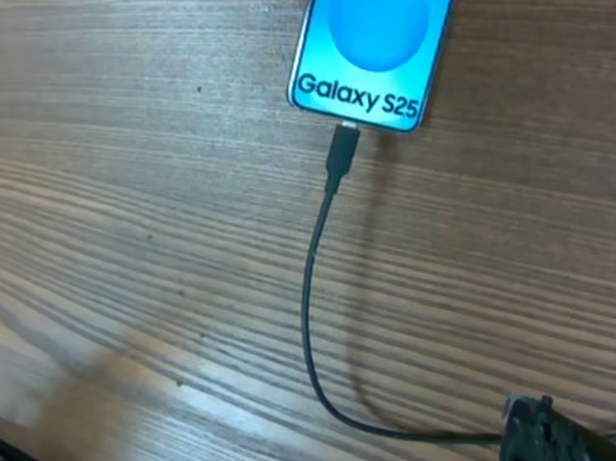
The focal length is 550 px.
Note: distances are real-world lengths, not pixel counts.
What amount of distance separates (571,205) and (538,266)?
3.2 cm

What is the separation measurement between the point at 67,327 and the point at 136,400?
0.078 m

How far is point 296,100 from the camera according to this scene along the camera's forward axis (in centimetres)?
28.6

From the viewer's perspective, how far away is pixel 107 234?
1.212ft

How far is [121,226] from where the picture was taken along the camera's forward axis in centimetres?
36.4

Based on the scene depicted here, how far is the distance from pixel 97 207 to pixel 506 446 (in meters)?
0.330

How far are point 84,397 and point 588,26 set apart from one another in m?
0.383

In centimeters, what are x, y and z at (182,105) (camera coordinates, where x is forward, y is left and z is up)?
(33.9, 7.9, 7.9)

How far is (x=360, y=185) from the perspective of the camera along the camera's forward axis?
0.303 meters

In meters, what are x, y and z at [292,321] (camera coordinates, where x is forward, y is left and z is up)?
(0.323, 0.010, -0.053)

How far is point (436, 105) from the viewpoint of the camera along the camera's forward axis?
0.936 feet

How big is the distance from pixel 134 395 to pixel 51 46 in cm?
25.7

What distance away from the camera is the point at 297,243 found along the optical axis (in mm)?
318

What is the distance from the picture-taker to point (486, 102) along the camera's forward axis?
277 mm

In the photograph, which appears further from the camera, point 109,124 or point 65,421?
point 65,421

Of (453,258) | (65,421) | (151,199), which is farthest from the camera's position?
(65,421)

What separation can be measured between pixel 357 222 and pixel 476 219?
60mm

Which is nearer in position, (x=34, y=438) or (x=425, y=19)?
(x=425, y=19)

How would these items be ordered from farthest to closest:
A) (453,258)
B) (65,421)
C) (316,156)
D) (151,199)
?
(65,421)
(151,199)
(316,156)
(453,258)

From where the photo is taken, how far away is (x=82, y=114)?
370 mm

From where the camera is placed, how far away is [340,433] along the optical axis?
319mm

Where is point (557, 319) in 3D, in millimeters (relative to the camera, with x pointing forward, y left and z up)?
(274, -115, -42)

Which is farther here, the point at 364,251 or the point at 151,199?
the point at 151,199
